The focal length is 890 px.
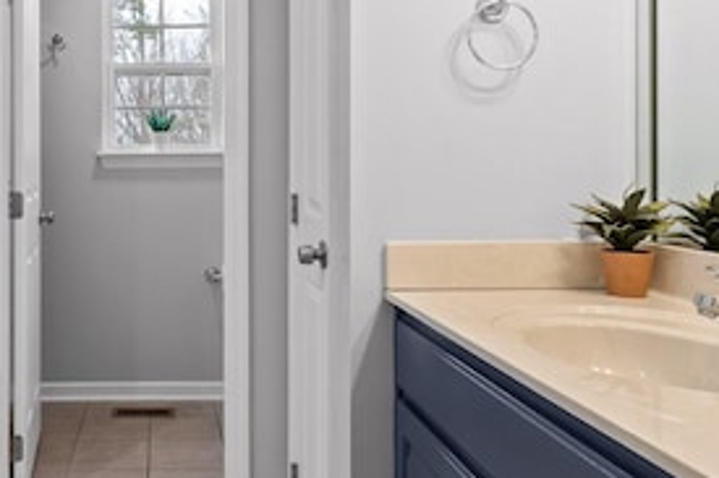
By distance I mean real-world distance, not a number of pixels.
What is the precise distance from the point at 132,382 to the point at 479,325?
2845 mm

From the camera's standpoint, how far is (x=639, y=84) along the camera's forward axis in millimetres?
2015

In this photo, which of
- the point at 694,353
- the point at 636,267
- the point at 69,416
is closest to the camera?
the point at 694,353

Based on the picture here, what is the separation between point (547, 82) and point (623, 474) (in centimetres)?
109

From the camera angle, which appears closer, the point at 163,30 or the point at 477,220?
the point at 477,220

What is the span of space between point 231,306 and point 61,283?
1579 millimetres

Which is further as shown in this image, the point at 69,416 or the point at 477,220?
the point at 69,416

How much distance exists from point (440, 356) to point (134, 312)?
8.84 feet

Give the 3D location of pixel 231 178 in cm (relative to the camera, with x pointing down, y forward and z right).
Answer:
(-18, 270, -39)

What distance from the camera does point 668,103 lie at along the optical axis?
6.42 feet

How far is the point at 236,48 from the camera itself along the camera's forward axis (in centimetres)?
265

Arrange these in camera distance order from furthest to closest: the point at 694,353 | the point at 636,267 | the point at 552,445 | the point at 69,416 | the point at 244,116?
the point at 69,416, the point at 244,116, the point at 636,267, the point at 694,353, the point at 552,445

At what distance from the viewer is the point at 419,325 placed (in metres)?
1.76

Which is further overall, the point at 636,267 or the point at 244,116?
the point at 244,116

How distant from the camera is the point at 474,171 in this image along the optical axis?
1951 millimetres

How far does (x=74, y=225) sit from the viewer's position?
13.0 feet

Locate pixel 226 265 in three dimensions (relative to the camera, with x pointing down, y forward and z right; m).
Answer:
(0.08, 2.74, -0.42)

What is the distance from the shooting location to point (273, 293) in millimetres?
2761

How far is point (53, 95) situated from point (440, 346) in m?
2.84

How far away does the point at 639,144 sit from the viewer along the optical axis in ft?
6.68

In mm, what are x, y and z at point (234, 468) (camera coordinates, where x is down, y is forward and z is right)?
(711, 2798, -397)

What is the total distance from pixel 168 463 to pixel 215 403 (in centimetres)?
76

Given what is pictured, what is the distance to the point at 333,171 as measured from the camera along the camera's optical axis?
2.05 m
